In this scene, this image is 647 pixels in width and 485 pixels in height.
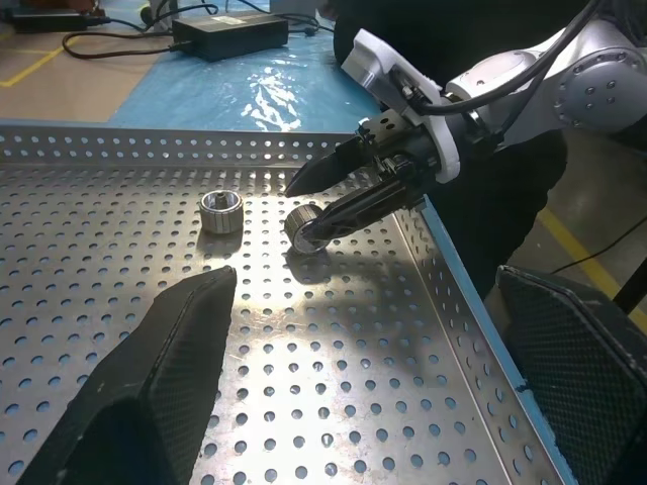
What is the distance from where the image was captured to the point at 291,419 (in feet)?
0.682

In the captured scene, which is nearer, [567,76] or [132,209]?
[567,76]

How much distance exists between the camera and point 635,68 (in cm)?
23.8

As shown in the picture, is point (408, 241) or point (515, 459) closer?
point (515, 459)

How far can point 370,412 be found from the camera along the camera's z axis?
0.214 m

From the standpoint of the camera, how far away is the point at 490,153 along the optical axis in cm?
27.7

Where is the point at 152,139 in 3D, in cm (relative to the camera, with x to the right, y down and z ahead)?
(-16.8, -10.0, 38.3)

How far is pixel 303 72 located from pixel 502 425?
0.614 m

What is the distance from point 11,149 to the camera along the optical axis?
0.367 m

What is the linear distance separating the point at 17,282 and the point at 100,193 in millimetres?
114

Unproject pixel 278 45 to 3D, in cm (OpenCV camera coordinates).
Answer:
(-9.2, -39.2, 78.5)

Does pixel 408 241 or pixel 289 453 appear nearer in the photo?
pixel 289 453

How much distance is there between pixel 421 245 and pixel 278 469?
7.49 inches

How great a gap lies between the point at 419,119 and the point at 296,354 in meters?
0.169

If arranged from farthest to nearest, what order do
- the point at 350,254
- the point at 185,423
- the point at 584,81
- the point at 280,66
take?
the point at 280,66 > the point at 350,254 > the point at 584,81 > the point at 185,423

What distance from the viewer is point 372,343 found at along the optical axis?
0.250m

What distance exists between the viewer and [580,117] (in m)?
0.262

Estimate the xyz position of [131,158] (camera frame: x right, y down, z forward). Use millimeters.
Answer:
(-191, -83, 389)

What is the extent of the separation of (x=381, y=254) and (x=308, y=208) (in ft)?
0.227

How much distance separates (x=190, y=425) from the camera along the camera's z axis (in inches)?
2.80

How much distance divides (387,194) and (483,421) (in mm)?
149

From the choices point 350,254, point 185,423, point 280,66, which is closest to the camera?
point 185,423

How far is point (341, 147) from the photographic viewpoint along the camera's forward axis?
31.2 cm
